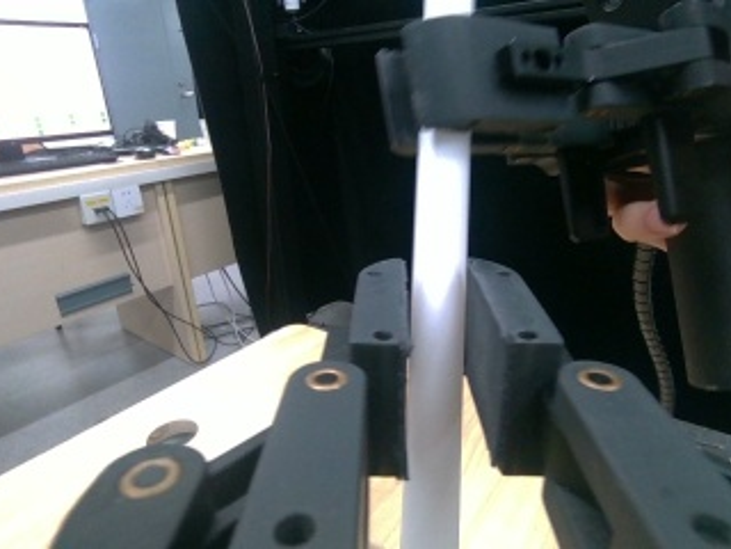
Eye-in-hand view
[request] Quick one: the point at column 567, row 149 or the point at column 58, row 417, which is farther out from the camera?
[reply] point at column 58, row 417
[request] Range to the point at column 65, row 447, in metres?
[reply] 0.49
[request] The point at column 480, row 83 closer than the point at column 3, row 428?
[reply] yep
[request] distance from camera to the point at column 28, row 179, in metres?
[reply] 1.40
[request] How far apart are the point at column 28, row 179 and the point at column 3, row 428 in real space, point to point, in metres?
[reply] 0.73
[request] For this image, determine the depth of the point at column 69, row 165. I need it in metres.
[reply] 1.55
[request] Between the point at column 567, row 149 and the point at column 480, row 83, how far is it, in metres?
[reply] 0.09
